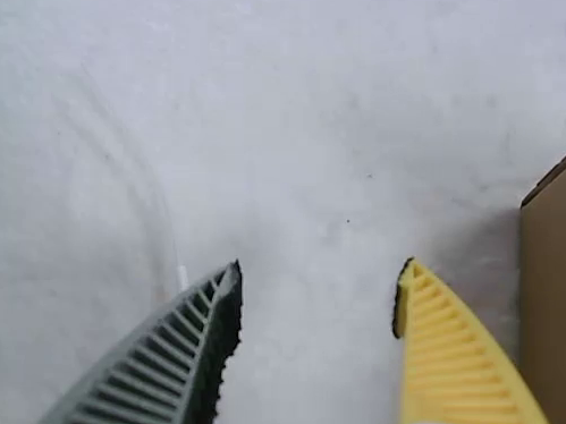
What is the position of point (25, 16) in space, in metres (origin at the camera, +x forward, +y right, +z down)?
(0.246, -0.125, -0.095)

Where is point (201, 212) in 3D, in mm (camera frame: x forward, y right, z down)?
(202, -32, 0)

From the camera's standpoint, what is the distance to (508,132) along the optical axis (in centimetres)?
21.5

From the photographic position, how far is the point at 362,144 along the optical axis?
213 mm

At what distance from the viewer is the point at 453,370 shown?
0.100m

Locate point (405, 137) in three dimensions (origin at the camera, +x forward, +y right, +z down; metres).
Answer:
(0.214, 0.051, -0.031)

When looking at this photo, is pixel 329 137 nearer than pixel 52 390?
No

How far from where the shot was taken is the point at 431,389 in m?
0.097

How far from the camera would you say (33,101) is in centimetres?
22.6

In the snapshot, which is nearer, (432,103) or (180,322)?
(180,322)

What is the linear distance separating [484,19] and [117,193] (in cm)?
18.2

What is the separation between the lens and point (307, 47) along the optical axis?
232 mm

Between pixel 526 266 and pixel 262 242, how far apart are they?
0.097 meters

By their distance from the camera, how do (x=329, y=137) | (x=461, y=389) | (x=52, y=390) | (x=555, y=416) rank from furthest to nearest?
(x=329, y=137) → (x=52, y=390) → (x=555, y=416) → (x=461, y=389)

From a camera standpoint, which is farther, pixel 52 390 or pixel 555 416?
pixel 52 390

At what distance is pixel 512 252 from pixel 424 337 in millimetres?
103

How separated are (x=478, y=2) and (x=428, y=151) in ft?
0.275

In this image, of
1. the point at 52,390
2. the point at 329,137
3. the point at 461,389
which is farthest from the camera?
the point at 329,137

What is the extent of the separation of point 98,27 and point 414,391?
0.220m

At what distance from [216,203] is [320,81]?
0.073m

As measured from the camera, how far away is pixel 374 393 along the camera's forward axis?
17.8 centimetres

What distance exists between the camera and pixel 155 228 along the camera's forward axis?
200 mm

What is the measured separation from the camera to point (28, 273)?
194 mm
